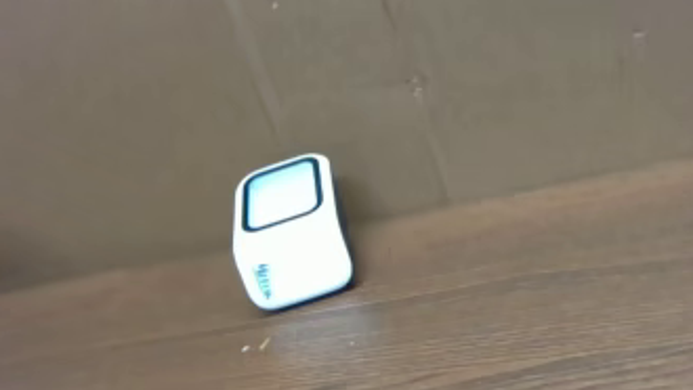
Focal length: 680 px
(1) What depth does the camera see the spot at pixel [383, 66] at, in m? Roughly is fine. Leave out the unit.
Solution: 0.61
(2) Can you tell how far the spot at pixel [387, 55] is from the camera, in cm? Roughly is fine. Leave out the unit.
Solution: 61
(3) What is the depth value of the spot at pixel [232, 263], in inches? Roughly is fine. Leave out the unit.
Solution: 28
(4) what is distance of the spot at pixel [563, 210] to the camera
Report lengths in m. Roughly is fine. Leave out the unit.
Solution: 0.55
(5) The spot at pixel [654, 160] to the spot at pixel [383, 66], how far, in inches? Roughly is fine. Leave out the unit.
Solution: 10
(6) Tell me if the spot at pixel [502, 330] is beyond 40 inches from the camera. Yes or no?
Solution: no
